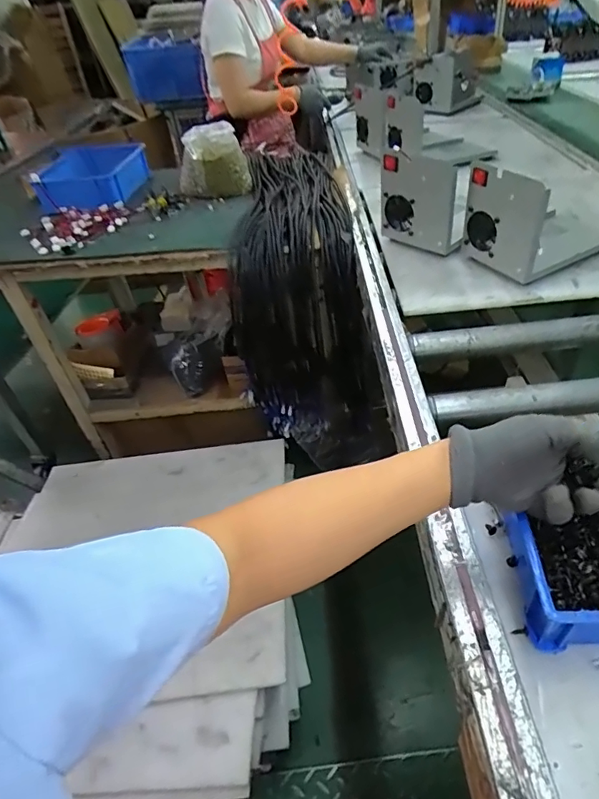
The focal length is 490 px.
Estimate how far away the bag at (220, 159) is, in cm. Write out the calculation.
Opposite edges: (215, 122), (215, 199)
Actual size ≈ 19.1 cm
Apparent size = 199 - 122 = 77 px
Distance = focal length * actual size / apparent size = 490 * 19.1 / 77 = 121.5 cm
